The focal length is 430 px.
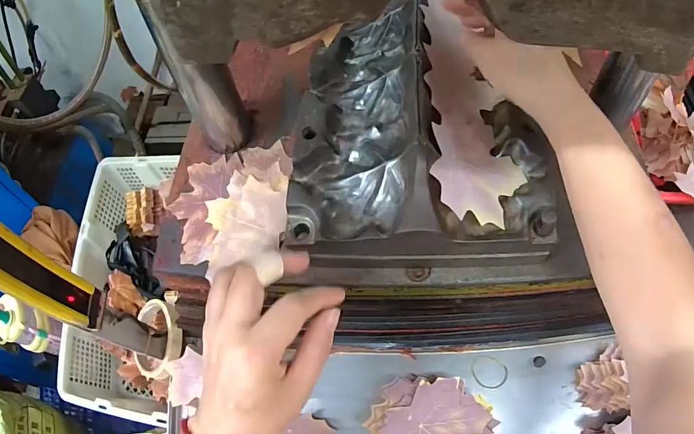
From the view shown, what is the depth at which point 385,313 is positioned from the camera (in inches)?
14.82

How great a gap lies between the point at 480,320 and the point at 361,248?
0.142 meters

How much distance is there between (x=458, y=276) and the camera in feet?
1.090

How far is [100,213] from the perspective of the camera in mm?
761

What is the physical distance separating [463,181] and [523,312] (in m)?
0.156

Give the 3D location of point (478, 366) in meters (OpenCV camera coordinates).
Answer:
(0.125, 0.155, 0.397)

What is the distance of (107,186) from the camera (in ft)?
2.542

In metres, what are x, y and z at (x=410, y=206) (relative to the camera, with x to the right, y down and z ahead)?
(0.043, -0.007, 0.285)

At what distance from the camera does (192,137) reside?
1.369 ft

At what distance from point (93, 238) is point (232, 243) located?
0.550m

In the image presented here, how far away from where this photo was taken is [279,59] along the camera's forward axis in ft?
1.490

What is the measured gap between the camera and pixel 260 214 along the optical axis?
374mm

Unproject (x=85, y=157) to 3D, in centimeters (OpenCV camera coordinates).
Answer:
(-74.1, -12.9, 102.2)

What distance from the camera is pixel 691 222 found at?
41.2cm

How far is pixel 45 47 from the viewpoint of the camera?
1.011m
